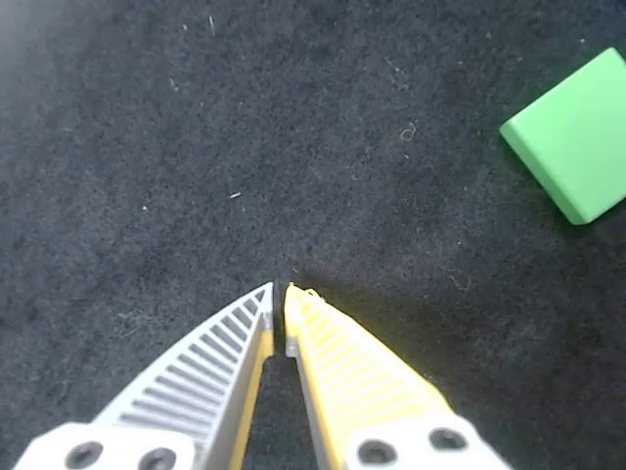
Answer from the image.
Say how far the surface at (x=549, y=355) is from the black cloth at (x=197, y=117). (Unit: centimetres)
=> About 12cm.
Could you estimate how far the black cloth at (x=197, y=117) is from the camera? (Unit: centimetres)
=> Close to 13cm.
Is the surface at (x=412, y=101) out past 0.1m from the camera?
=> Yep
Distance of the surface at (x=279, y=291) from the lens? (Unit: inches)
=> Estimated at 5in.
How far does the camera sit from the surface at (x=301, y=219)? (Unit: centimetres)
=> Somewhere near 13cm.
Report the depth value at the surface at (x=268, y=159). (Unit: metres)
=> I'd estimate 0.13m.
